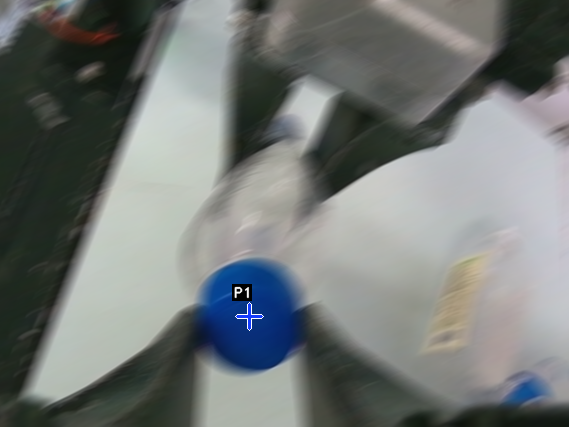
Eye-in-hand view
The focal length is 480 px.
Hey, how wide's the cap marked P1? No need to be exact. Around 28 millimetres
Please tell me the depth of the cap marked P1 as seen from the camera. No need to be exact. Around 132 millimetres
